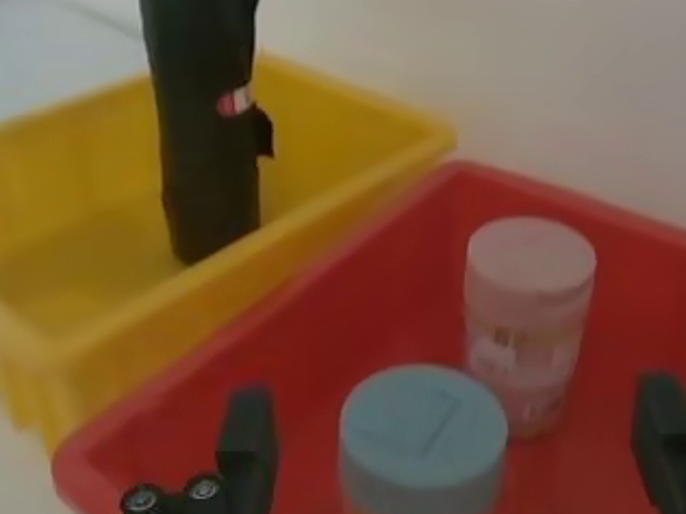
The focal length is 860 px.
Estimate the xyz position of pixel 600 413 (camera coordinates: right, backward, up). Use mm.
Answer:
(112, -367, -68)

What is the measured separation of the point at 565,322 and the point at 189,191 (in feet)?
0.67

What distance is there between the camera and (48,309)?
0.44m

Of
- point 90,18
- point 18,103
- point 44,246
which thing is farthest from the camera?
point 90,18

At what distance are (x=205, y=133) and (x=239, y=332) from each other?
13.7cm

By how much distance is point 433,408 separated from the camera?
257 mm

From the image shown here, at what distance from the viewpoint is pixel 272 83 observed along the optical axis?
52.0 cm

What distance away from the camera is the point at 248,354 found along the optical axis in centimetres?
31.9

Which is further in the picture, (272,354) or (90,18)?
(90,18)

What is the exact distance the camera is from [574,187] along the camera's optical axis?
48.7 cm

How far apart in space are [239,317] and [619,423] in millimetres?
170

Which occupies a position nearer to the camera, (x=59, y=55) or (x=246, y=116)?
(x=246, y=116)

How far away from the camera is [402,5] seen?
522mm

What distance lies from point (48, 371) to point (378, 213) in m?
0.15

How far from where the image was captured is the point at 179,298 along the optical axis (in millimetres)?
334

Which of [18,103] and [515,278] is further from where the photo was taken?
[18,103]

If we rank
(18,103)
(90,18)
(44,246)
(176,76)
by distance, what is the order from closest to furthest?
(176,76) → (44,246) → (18,103) → (90,18)

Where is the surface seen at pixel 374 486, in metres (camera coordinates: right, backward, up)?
(0.009, -0.240, -0.064)

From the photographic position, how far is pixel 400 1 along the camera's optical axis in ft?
1.71

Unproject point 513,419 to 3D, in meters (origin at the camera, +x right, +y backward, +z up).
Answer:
(0.069, -0.345, -0.066)

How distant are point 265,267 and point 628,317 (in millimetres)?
167

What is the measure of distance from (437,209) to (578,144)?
11.8 cm

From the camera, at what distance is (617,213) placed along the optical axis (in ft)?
1.24
